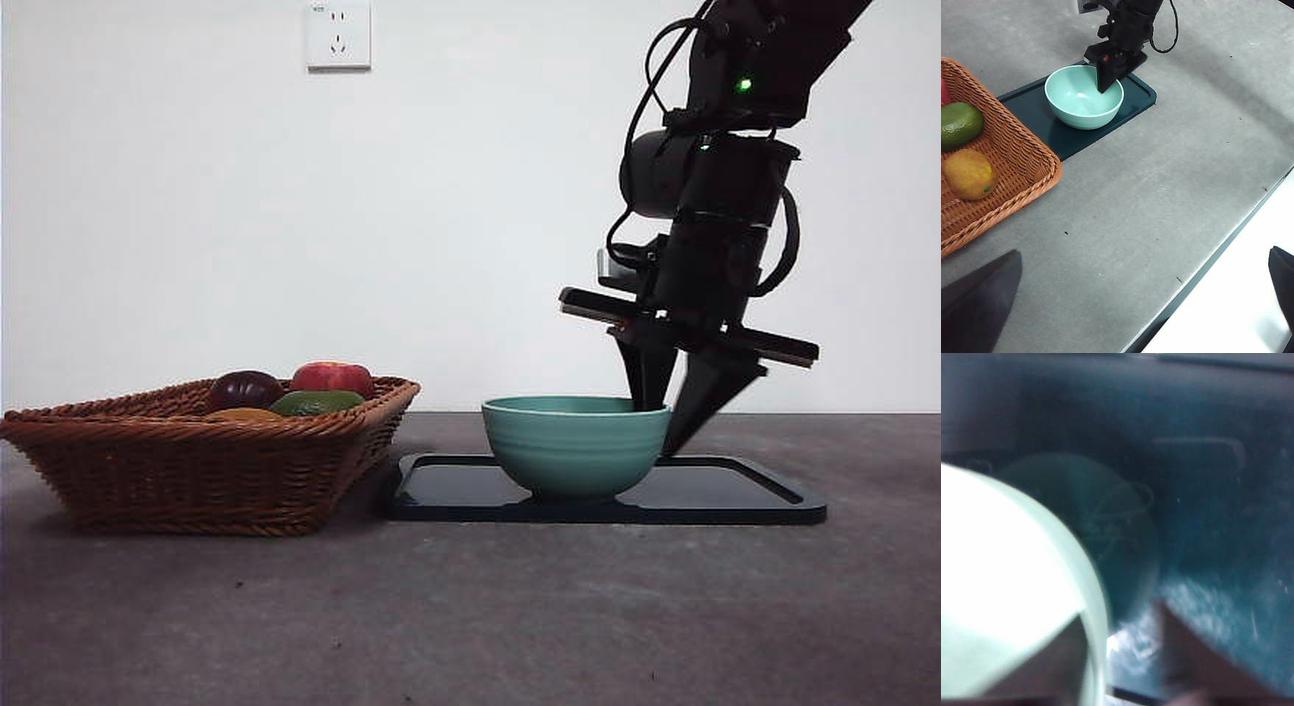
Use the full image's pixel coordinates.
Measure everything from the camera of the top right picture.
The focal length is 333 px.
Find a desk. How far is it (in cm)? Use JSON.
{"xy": [1148, 191], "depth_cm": 50.1}
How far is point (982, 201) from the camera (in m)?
0.432
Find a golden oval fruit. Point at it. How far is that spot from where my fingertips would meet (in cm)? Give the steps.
Where the fingertips would meet: at (1149, 257), depth ≈ 12.3 cm
Golden oval fruit: at (970, 173), depth ≈ 39.9 cm
Ahead = object depth - fingertip depth = 39.9 - 12.3 = 27.6 cm
Right of the fingertips ≈ -21.0 cm
Down from the fingertips ≈ -3.3 cm
Distance = √(ahead² + right² + down²) = √(27.6² + (-21.0)² + (-3.3)²) = 34.8 cm
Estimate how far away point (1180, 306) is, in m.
0.413
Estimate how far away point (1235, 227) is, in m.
0.491
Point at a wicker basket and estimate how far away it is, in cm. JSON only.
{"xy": [1015, 148], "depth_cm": 45.4}
